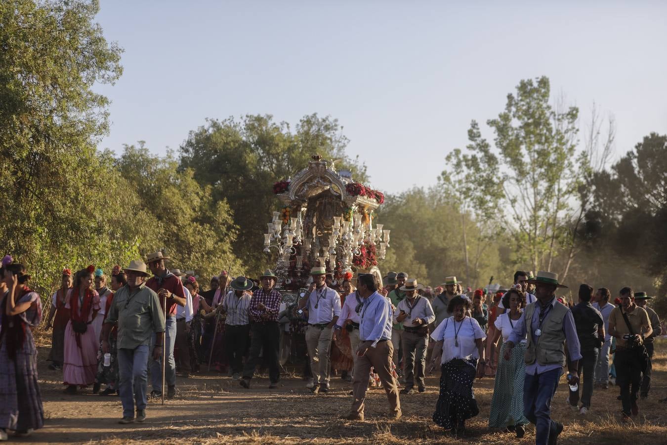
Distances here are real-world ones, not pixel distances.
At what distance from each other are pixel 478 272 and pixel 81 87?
54899 millimetres

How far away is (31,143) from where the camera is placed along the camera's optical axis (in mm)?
16953

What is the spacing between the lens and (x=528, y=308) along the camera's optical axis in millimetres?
8156

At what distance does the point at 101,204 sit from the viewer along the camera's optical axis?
18.5 m

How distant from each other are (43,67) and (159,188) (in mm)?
17631

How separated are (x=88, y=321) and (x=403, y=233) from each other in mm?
56072

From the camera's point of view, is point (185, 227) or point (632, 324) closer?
point (632, 324)

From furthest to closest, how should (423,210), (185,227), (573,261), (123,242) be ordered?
(423,210) > (573,261) > (185,227) > (123,242)

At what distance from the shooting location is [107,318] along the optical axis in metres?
9.50

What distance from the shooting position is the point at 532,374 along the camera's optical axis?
7848 mm

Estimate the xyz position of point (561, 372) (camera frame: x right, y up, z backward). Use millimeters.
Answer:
(2433, -1603, -7723)

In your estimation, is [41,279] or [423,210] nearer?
[41,279]

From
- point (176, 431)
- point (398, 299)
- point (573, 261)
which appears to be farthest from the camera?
point (573, 261)

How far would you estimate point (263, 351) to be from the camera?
1447 centimetres

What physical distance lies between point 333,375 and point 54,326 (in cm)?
577

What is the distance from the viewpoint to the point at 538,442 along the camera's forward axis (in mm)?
7621

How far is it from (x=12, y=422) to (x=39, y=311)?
1.24m

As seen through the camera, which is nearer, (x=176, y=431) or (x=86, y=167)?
(x=176, y=431)

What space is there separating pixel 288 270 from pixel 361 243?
2223 millimetres

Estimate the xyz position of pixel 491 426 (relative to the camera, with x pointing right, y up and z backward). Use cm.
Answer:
(204, -263, -931)

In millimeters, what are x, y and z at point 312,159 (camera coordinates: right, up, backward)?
(-524, 1610, -18453)

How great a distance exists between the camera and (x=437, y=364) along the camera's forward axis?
53.4 ft

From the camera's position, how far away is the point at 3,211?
16.6 meters
